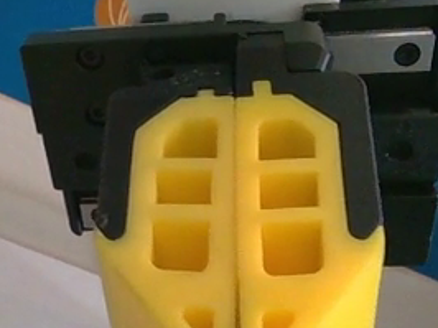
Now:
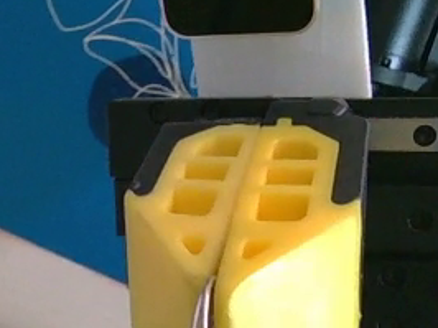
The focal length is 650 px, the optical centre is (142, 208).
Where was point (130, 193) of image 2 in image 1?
moved
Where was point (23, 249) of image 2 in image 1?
[4, 105]
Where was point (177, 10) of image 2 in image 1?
moved
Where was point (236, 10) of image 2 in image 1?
moved
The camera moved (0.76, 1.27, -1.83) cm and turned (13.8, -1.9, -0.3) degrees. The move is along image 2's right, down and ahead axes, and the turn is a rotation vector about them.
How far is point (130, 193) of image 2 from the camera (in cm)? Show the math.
Same point in image 1: it moved, so can't triangulate
Depth by eye ≈ 14.3 cm
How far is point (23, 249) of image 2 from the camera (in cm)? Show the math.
Same point in image 1: (4, 105)
Lens distortion: small
Corrected for the turn = (4, 105) rotated by (-13.8, 1.9, 0.3) degrees = (28, 262)
Parallax in y = 262 − 249 = 13 px
Pixels from centre = 262 − 208 = 54 px
Depth = (focal length × move down − pixels from centre × move ahead) / parallax = (650 × 1.27 − 54 × (-1.83)) / 13 = (825.5 − (-98.82)) / 13 = 924.32 / 13 = 71.1 cm
